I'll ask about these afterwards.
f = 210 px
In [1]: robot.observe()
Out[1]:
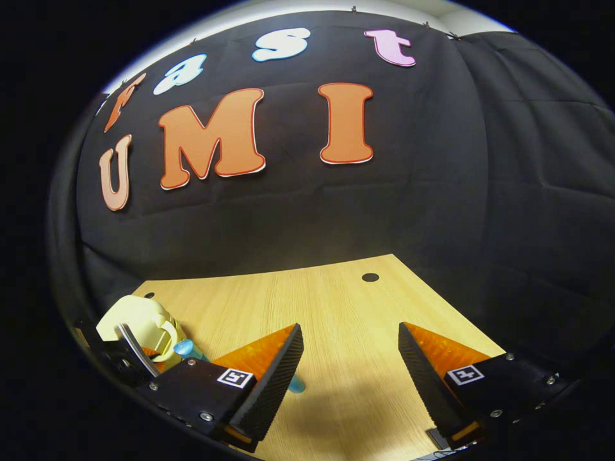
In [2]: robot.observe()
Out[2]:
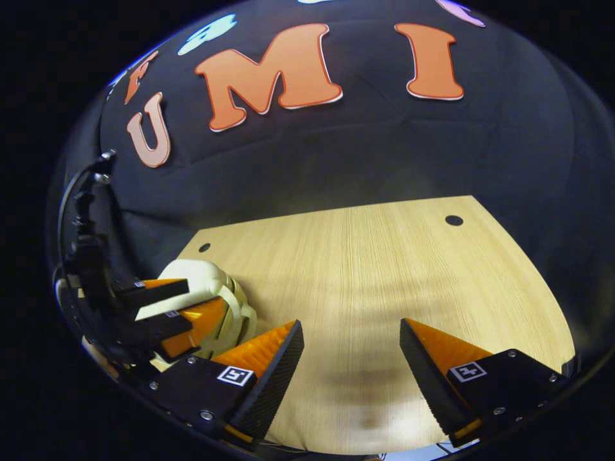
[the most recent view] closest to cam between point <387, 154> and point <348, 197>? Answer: Point <387, 154>
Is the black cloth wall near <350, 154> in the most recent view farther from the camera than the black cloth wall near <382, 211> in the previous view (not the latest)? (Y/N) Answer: N
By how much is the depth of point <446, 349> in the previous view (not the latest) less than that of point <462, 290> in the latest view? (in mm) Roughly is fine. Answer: 222 millimeters
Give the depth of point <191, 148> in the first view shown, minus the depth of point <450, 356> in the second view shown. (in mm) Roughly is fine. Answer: 440 millimeters
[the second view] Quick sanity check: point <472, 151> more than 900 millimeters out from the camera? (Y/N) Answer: N
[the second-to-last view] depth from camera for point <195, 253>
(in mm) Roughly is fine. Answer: About 651 millimeters
